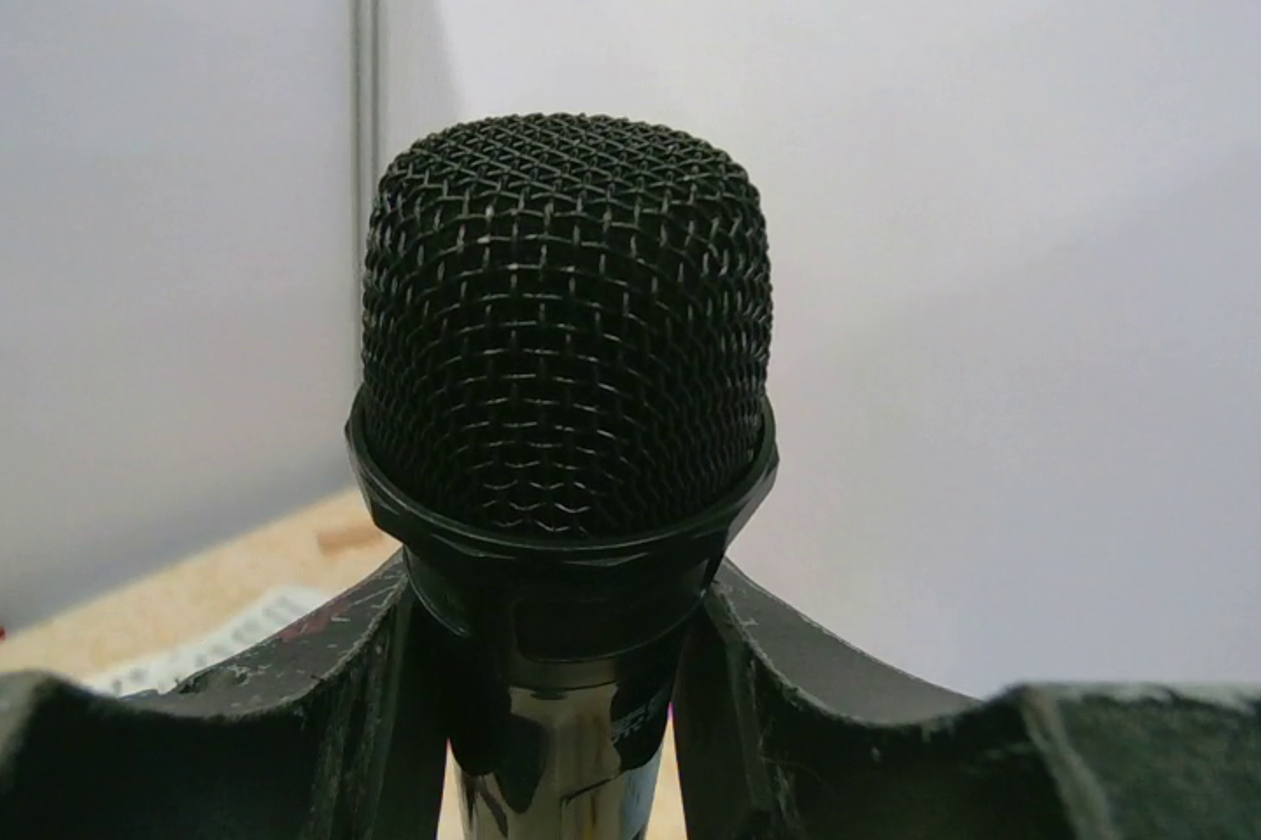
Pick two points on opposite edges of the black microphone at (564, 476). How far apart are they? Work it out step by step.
Actual size ≈ 4.8 cm
Edge pixels: (358, 476), (773, 476)
Size in pixels = 773 - 358 = 415 px
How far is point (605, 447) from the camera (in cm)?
7.9
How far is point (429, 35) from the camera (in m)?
0.884
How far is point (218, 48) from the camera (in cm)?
76.9
